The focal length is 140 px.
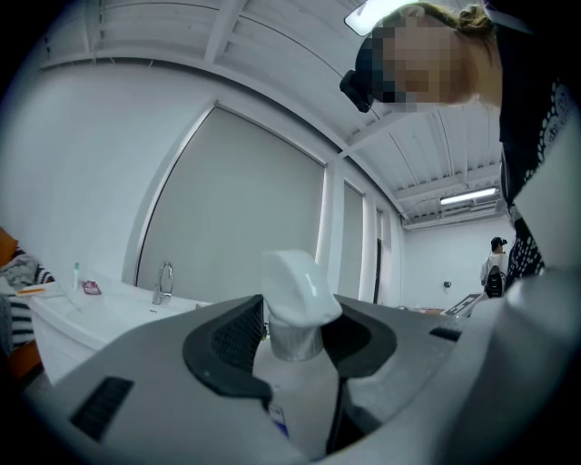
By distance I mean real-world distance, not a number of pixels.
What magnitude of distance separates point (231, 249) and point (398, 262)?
11.210 feet

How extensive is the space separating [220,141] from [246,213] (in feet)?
2.426

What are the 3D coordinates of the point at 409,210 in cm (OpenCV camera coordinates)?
(295.1, -52.8, 275.1)

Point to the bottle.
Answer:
(299, 372)

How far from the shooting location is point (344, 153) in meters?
1.682

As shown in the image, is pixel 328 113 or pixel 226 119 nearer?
pixel 226 119

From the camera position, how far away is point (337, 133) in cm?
147.4

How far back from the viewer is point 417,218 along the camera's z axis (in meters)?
2.958

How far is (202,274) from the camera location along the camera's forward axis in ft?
2.947

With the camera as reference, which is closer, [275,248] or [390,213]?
[275,248]

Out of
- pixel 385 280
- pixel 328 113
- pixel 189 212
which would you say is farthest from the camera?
pixel 385 280

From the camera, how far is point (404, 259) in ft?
9.569

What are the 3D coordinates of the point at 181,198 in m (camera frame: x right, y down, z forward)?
(-0.829, -0.250, 0.859)

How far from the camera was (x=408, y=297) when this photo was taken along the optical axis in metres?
2.606

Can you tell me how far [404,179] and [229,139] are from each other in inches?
113.82

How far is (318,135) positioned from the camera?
60.29 inches

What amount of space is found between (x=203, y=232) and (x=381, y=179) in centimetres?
274.7

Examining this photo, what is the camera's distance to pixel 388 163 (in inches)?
72.77
